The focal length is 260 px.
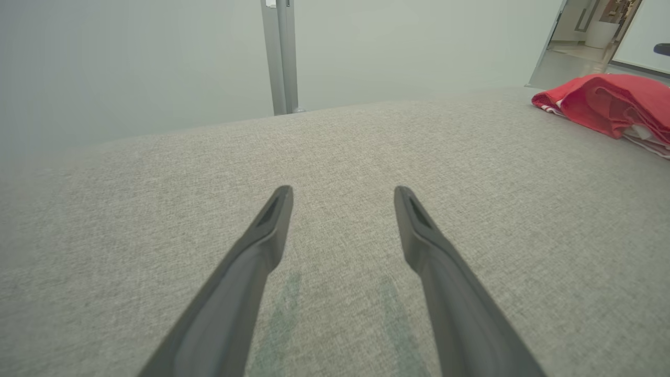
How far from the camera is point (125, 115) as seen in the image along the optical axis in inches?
19.99

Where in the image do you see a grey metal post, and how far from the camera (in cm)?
[280, 52], 57.6 cm

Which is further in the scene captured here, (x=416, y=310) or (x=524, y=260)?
(x=524, y=260)

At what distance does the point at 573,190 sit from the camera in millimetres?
199

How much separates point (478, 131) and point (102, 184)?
0.356 m

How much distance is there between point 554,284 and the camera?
134 mm

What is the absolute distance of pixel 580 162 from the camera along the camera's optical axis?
0.238 metres

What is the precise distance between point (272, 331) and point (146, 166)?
0.182 metres

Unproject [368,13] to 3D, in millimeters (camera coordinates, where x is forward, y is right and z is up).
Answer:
(614, 83, 408)

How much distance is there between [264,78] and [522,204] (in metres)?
0.564

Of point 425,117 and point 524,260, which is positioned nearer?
point 524,260

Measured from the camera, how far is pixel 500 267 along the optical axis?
0.141 metres

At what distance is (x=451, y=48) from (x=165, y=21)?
0.750 metres

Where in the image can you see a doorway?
[592, 32]

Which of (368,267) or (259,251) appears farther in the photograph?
(368,267)

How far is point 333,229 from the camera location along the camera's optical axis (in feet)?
0.517

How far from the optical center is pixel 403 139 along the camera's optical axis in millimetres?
258

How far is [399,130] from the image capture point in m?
0.276

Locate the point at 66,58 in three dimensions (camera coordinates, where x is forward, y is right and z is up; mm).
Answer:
(421, -476, 216)
